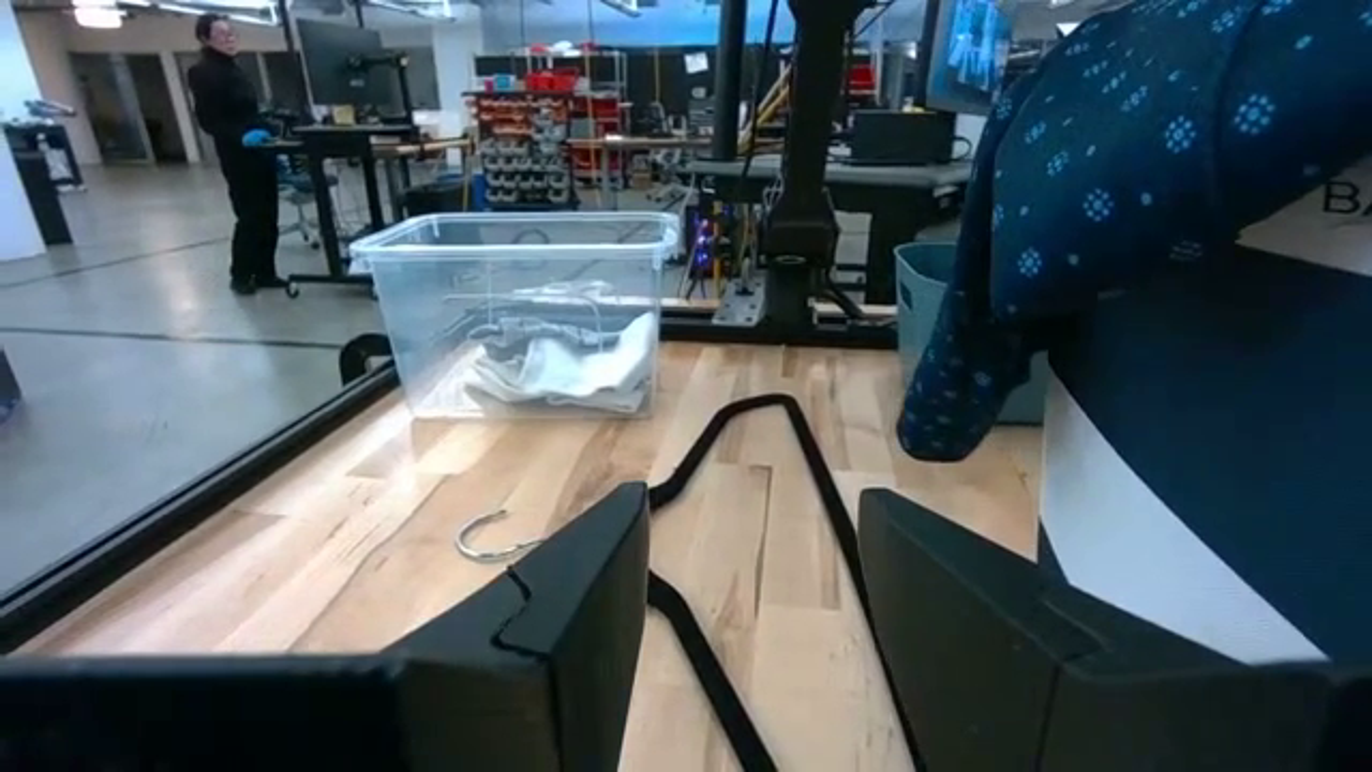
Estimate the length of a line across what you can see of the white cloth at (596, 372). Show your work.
Real span ~ 15.2 cm
Edges: (492, 395), (653, 360)
Span in pixels = sqrt((653 - 492)**2 + (395 - 360)**2) = 165 px
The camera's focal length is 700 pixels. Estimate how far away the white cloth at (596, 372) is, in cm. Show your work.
Depth = focal length * real span / span in pixels = 700 * 15.2 / 165 = 64.5 cm
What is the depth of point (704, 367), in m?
0.81
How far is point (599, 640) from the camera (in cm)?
7.5
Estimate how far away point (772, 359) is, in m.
0.84
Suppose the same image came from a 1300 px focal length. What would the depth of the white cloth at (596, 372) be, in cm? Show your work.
Depth = focal length * real span / span in pixels = 1300 * 15.2 / 165 = 119.8 cm
